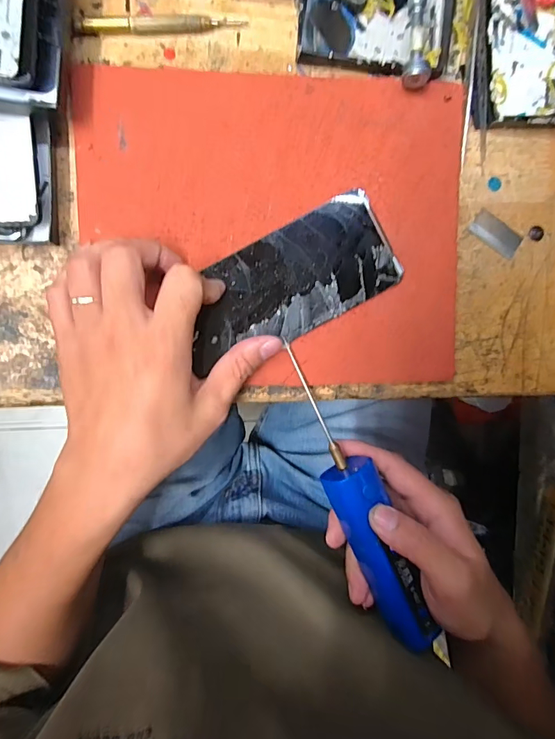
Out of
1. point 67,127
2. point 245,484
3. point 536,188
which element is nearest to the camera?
point 67,127

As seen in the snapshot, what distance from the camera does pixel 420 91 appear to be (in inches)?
11.56

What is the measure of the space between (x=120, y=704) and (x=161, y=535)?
6.71 inches

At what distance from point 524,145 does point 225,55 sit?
0.21 metres

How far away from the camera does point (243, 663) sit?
11.46 inches

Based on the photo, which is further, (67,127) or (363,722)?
(67,127)

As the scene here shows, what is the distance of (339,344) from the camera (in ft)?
1.01

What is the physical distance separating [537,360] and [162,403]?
0.27 meters

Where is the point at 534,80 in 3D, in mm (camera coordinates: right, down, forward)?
(176, -198, 301)

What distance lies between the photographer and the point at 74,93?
0.28m

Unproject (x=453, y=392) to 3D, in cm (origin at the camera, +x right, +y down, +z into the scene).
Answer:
(12.9, 1.7, 32.2)

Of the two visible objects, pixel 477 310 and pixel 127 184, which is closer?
pixel 127 184

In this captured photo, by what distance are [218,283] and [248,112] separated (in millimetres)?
115

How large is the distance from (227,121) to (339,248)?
110 millimetres

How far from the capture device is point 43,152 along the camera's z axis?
0.27 meters

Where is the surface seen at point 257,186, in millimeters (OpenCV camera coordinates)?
(-13, -121, 290)

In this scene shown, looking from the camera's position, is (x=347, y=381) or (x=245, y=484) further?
(x=245, y=484)

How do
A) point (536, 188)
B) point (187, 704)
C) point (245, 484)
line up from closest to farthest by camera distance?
point (187, 704)
point (536, 188)
point (245, 484)

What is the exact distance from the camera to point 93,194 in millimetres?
282

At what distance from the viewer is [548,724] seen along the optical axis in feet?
1.00

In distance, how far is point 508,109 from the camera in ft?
0.99

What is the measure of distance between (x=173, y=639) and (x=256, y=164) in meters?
0.31

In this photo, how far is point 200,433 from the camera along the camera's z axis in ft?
0.87
